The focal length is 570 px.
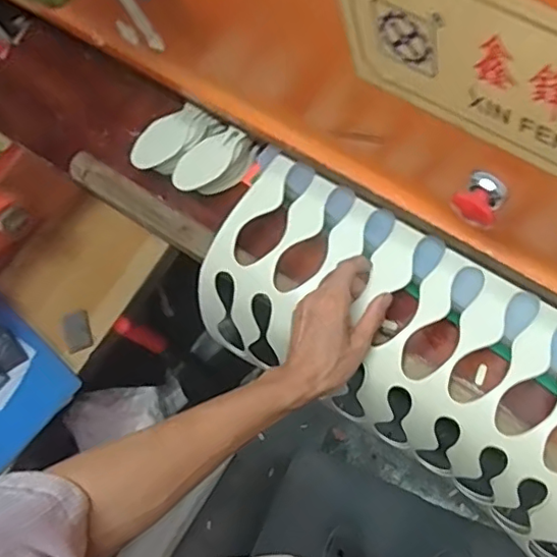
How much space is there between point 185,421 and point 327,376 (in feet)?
0.442

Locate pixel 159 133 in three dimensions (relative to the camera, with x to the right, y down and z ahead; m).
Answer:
(-0.127, -0.159, 0.751)

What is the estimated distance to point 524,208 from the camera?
0.571 m

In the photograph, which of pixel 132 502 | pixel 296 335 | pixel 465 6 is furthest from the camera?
pixel 296 335

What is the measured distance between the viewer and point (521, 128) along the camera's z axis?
1.184 feet

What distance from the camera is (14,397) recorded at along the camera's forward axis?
3.211ft

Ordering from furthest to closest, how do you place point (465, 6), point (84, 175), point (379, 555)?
1. point (379, 555)
2. point (84, 175)
3. point (465, 6)

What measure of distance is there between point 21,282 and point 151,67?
500 mm

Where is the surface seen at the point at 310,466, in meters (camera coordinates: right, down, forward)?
(0.087, 0.515, 1.495)

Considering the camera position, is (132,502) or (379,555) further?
(379,555)

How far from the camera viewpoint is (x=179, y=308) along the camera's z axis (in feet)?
4.794

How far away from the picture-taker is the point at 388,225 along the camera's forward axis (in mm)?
620

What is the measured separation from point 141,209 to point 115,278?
308mm

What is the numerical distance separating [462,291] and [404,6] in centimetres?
28.6

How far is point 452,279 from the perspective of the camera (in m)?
0.564

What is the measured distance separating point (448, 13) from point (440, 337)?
350 mm

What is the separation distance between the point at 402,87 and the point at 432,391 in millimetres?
277

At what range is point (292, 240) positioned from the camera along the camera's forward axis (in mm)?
643

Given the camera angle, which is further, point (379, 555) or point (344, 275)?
point (379, 555)

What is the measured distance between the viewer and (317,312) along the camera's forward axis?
1.810 ft

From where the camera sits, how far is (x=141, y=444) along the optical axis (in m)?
0.474

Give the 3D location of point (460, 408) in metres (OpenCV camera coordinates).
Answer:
(0.179, 0.127, 0.520)
